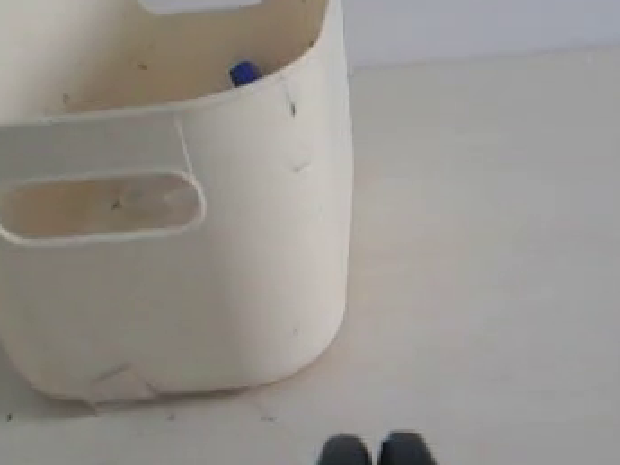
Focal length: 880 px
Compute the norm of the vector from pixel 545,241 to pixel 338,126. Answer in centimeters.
I'd say 12.7 centimeters.

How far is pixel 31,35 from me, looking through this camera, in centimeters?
Looks like 49.3 centimeters.

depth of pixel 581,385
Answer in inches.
Pixel 581,385 sits about 14.2 inches away.

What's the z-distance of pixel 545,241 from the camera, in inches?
17.5 inches from the camera.

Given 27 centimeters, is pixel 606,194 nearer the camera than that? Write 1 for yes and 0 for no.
0

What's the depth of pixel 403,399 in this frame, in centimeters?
Its depth is about 37.1 centimeters.

